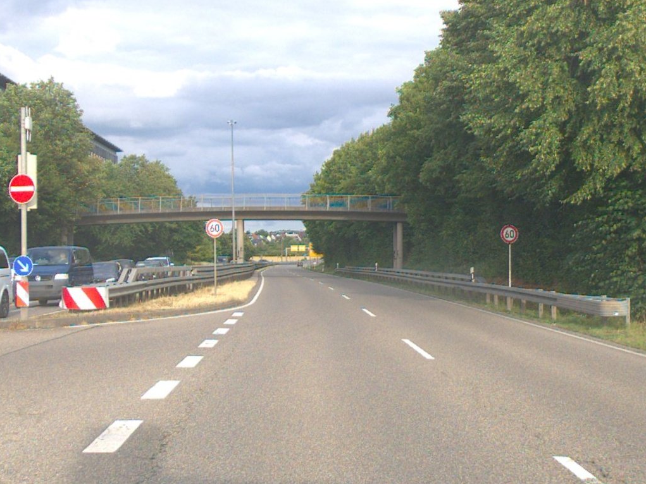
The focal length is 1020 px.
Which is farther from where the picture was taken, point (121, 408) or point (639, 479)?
point (121, 408)

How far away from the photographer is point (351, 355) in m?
16.0

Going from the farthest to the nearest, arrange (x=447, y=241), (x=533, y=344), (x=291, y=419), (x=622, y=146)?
(x=447, y=241), (x=622, y=146), (x=533, y=344), (x=291, y=419)

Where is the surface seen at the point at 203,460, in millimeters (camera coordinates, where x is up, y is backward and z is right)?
(-1553, -7618, -892)

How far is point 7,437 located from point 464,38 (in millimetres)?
28973

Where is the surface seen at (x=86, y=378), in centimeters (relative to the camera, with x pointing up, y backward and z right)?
(-162, -1270, -294)

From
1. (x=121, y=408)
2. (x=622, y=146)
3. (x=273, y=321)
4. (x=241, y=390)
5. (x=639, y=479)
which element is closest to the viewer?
(x=639, y=479)

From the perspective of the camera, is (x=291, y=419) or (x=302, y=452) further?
(x=291, y=419)

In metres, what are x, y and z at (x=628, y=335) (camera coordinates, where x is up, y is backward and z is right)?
(-1.78, -20.26, 6.06)

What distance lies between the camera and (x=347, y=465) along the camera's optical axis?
7.47 meters

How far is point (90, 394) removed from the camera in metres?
11.2

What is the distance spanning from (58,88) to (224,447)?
75.4m

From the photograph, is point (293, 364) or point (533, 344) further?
point (533, 344)

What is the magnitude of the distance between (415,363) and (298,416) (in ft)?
18.6

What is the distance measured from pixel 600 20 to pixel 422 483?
2349 centimetres

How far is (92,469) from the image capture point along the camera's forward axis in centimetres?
732

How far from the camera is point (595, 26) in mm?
26929

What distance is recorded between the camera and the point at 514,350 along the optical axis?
16947 mm

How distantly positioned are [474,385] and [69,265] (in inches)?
935

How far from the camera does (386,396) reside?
11.2m

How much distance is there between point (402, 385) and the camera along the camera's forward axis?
40.2 ft

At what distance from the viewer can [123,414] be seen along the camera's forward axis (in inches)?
389

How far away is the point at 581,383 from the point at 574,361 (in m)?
2.70
